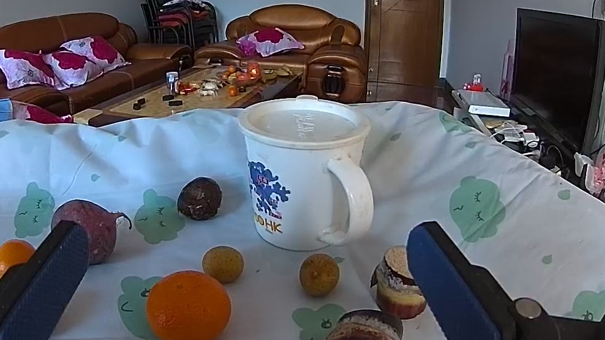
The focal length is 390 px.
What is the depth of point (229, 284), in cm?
24.6
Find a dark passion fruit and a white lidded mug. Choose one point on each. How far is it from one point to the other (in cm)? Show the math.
Dark passion fruit: at (201, 199), depth ≈ 32.0 cm
White lidded mug: at (306, 177), depth ≈ 25.4 cm
Gap across the image ≈ 8.4 cm
Depth gap = 32.0 - 25.4 = 6.6 cm
Distance = √(gap across the image² + depth gap²) = √(8.4² + 6.6²) = 10.7 cm
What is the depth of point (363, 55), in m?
3.447
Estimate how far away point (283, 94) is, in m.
2.179
